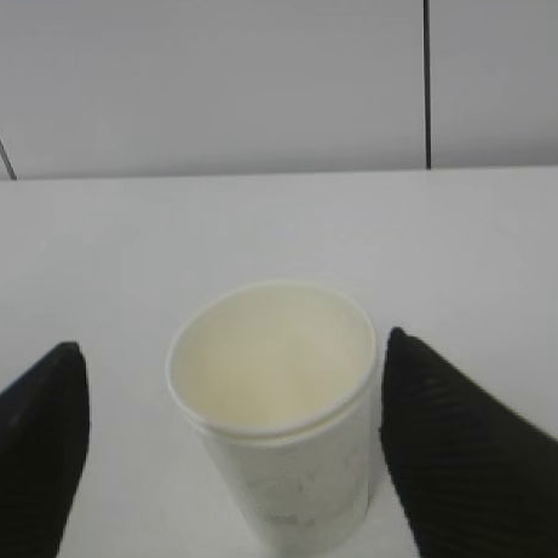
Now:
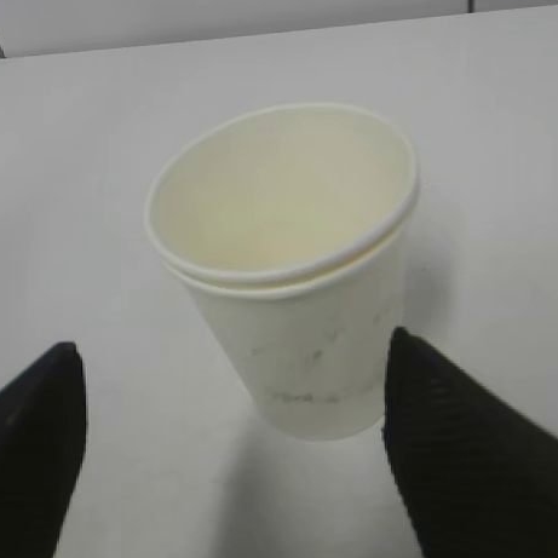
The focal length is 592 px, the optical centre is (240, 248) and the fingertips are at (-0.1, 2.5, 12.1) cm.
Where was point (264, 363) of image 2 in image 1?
[258, 494]
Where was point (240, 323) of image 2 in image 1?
[241, 463]
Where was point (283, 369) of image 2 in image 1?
[273, 499]
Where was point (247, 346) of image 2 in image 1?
[244, 480]
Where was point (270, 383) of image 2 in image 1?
[262, 508]
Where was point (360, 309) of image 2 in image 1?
[334, 450]
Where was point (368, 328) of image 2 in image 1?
[340, 468]
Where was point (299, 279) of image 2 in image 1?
[289, 433]
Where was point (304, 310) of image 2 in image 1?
[291, 454]
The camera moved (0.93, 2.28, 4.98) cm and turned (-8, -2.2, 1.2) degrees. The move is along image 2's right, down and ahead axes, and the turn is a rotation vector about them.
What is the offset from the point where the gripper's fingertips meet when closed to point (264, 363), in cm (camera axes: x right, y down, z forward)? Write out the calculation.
Same point in image 1: (258, 494)
Lens distortion: small, but the parallax is too slight for a reliable depth
Estimated depth ≈ 16.5 cm
Right of the camera = (x − centre x) × depth / focal length = (264 − 240) × 16.5 / 592 = 0.7 cm
Down from the camera = (y − centre y) × depth / focal length = (363 − 248) × 16.5 / 592 = 3.2 cm
Offset = (right, down, depth) − fingertips = (0.7, 3.2, 16.5) − (-0.1, 2.5, 12.1) = (0.8, 0.7, 4.4) cm
Would the fingertips close on that exact spot? no
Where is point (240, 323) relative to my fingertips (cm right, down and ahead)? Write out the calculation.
Same point in image 1: (241, 463)
Lens distortion: small
Corrected for the turn = (241, 463) rotated by (8, 2.2, -1.2) degrees = (267, 373)
Disparity in y = 373 − 323 = 50 px
Pixels from centre = 373 − 248 = 125 px
Depth = (focal length × move down − pixels from centre × move ahead) / disparity = (592 × 2.28 − 125 × 4.98) / 50 = (1349.76 − 622.5) / 50 = 727.26 / 50 = 14.5 cm
Right of the camera = (x − centre x) × depth / focal length = (240 − 240) × 14.5 / 592 = 0.0 cm
Down from the camera = (y − centre y) × depth / focal length = (323 − 248) × 14.5 / 592 = 1.8 cm
Offset = (right, down, depth) − fingertips = (0.0, 1.8, 14.5) − (-0.1, 2.5, 12.1) = (0.1, -0.7, 2.4) cm
Would the fingertips close on that exact spot? no
